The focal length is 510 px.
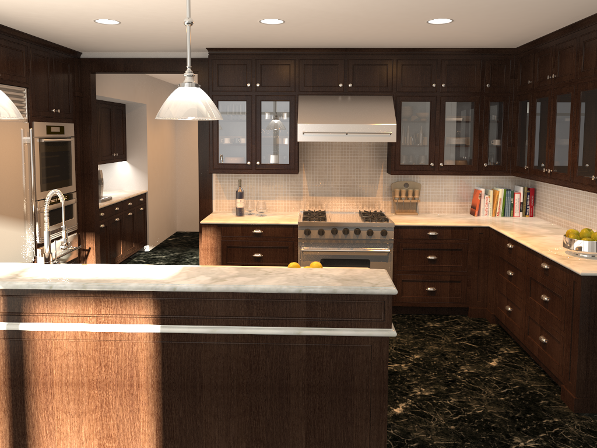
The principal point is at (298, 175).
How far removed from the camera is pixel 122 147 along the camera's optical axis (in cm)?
738

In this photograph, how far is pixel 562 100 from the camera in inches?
162

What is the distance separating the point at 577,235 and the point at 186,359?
9.25 feet

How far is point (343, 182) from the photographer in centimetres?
549

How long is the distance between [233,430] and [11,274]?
1.23m

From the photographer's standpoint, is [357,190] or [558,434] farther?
[357,190]

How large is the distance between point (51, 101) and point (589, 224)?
16.1 ft

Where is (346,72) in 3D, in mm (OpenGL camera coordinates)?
(471, 1017, -5097)

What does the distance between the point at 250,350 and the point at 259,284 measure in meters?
0.30

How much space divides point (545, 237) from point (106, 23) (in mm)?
3912

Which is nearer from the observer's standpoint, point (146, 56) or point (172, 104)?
point (172, 104)

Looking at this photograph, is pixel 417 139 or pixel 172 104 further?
pixel 417 139

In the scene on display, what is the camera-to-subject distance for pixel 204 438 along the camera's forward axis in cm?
229

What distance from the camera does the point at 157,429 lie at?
7.52ft

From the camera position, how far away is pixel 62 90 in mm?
5091

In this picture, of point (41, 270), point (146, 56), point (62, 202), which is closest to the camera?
point (41, 270)

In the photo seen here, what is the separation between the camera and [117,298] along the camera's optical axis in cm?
224

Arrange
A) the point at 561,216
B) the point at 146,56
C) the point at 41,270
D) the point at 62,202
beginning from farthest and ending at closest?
the point at 146,56
the point at 561,216
the point at 62,202
the point at 41,270

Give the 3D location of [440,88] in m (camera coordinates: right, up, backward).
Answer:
(1.40, 0.86, -5.08)

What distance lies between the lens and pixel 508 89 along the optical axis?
506 centimetres

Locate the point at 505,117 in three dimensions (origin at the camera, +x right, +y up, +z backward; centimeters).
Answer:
(205, 57, -509)

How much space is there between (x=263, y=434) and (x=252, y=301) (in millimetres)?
600

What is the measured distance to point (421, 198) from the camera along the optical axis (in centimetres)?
547
